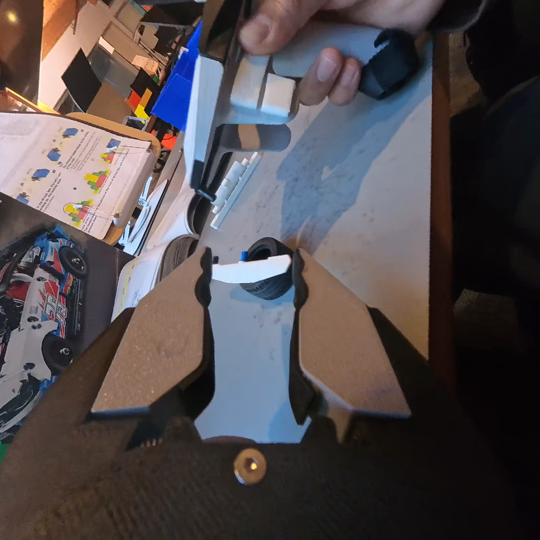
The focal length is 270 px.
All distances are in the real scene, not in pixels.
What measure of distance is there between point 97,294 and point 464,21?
1.770 ft

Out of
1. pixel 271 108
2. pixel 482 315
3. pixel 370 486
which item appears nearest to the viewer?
pixel 370 486

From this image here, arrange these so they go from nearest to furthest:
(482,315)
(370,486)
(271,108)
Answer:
1. (370,486)
2. (271,108)
3. (482,315)

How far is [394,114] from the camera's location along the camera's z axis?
0.19 meters

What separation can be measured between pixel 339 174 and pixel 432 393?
6.79 inches

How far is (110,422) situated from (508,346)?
1.120 feet

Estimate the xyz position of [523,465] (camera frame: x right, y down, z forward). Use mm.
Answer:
(151, 118, 173)

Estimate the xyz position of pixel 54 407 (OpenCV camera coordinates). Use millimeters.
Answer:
(-50, 32, 59)

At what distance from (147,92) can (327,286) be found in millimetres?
2797

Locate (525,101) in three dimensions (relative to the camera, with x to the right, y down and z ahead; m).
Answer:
(0.198, -0.132, 0.232)

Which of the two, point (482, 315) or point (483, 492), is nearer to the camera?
point (483, 492)

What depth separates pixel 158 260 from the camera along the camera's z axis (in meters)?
0.33

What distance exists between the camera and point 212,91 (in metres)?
0.14

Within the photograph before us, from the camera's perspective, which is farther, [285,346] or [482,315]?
[482,315]

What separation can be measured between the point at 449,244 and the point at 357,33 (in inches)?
5.60

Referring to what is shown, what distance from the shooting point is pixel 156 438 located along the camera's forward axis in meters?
0.06

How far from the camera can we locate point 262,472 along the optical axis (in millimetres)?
49

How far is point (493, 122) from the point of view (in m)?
0.25

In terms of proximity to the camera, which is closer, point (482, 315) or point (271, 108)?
point (271, 108)

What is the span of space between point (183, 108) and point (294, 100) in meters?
0.66

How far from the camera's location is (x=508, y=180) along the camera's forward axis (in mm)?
227

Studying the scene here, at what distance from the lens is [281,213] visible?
24.2 cm

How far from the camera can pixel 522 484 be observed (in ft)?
0.55
